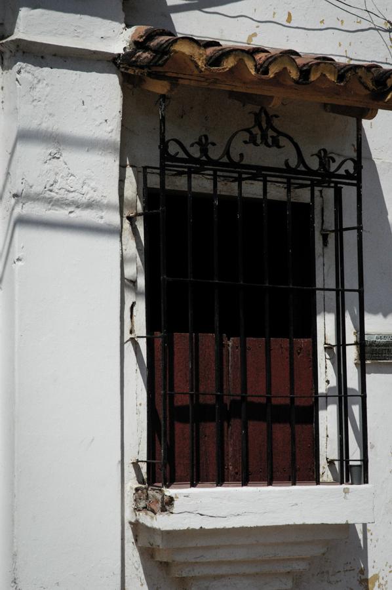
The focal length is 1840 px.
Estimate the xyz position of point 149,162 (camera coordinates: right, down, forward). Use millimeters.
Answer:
(-225, -643, 8975)

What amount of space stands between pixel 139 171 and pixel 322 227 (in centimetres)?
128

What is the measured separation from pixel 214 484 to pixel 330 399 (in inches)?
43.0

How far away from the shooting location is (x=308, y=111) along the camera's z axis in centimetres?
978

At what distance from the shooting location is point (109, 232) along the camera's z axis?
27.7 ft

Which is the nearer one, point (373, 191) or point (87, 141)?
point (87, 141)

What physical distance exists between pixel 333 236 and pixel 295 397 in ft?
3.21

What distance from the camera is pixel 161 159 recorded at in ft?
28.1

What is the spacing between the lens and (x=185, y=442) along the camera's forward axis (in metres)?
8.80

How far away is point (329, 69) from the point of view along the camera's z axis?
8497 millimetres

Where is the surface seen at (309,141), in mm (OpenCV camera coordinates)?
(600, -812, 9779)

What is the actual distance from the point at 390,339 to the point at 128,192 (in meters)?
1.88

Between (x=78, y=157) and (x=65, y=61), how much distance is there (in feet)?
1.44

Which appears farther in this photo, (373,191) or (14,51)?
(373,191)

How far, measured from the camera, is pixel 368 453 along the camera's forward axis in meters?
9.66

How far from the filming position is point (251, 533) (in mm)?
8497

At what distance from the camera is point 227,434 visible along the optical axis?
9.01 meters

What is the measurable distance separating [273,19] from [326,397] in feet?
6.63

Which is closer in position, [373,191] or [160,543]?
[160,543]

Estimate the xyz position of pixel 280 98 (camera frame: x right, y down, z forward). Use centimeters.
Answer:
(41, -95, 889)

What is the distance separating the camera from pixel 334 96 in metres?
8.92
